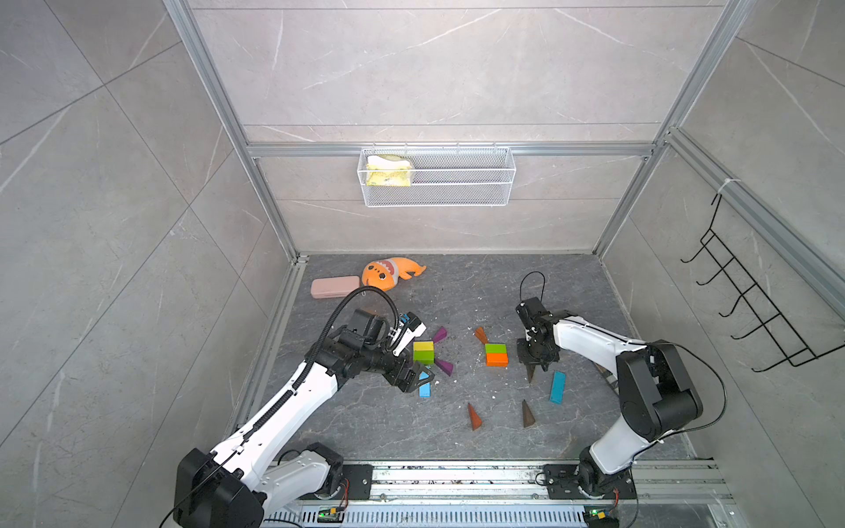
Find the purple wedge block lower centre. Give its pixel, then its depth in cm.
(447, 368), 92.3 cm
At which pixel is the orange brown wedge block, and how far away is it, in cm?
(479, 333), 99.1 cm
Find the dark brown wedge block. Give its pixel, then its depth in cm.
(528, 419), 82.0 cm
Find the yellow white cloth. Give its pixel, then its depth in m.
(382, 170), 0.884 m
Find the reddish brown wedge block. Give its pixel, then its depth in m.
(476, 420), 0.825 m
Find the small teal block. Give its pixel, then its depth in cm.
(559, 377), 91.0 cm
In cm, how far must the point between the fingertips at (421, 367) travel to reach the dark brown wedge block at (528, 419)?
31.8
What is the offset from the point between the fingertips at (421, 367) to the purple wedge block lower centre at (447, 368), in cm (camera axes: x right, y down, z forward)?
7.0, 4.8, 16.8
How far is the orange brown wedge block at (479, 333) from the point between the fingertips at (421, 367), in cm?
29.6
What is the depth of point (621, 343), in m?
0.536
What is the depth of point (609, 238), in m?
1.204
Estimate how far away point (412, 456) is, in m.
0.788
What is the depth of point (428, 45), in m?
0.748
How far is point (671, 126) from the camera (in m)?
0.872
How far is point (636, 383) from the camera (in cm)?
46.7
